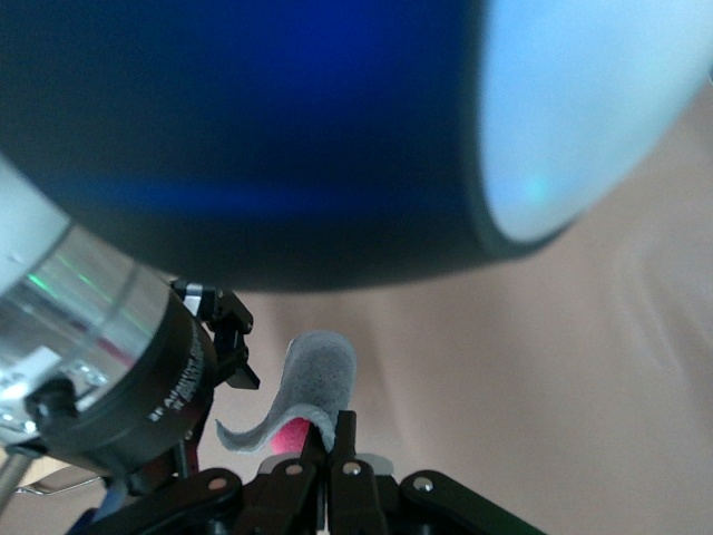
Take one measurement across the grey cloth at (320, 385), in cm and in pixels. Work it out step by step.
True size: about 5.6 cm
Endpoints: (260, 448), (353, 351)
Apparent size = sqrt((353 - 260)^2 + (448 - 351)^2) = 134 px
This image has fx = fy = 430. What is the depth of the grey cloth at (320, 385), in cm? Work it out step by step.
Distance = focal length * true size / apparent size = 430 * 5.6 / 134 = 18.0 cm
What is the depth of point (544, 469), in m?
0.51
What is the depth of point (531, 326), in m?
0.55
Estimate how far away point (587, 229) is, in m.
0.59
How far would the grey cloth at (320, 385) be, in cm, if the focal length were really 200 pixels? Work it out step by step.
Distance = focal length * true size / apparent size = 200 * 5.6 / 134 = 8.4 cm
